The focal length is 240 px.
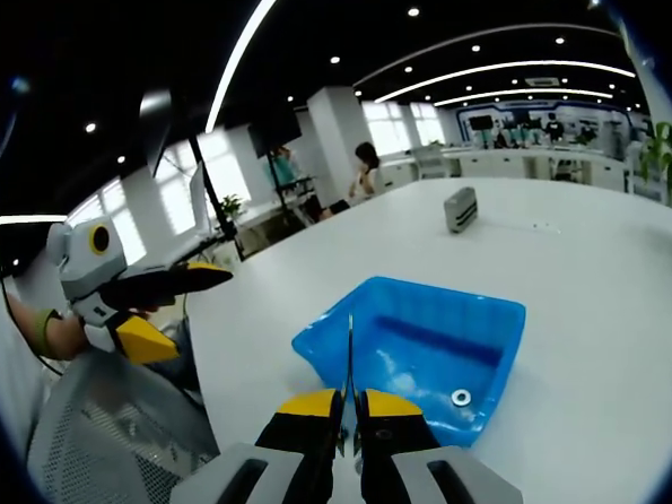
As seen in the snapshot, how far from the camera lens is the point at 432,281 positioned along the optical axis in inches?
11.99

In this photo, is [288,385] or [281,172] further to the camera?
[281,172]

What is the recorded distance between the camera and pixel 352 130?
3.82 meters

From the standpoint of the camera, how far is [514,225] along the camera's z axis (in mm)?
377

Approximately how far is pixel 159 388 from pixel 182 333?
2.236ft

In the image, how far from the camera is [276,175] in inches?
71.93

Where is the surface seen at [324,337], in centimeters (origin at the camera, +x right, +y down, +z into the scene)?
(-1.1, 8.0, 21.4)

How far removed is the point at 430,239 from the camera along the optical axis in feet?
1.43

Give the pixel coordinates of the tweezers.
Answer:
(351, 347)

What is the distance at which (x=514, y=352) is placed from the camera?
110mm

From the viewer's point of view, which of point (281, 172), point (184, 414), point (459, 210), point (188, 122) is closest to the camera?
point (184, 414)

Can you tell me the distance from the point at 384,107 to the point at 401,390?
6.30m

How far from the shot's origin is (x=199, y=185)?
0.70 meters

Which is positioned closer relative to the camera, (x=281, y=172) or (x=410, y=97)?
(x=281, y=172)

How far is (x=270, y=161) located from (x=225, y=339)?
1.73 metres

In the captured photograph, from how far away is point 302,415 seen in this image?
7.0cm

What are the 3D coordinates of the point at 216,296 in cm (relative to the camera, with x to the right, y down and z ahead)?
(-28.8, 10.1, 51.3)

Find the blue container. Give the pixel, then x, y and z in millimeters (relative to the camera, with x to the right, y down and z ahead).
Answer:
[419, 324], at (84, 72, 221)

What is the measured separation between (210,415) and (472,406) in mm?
257
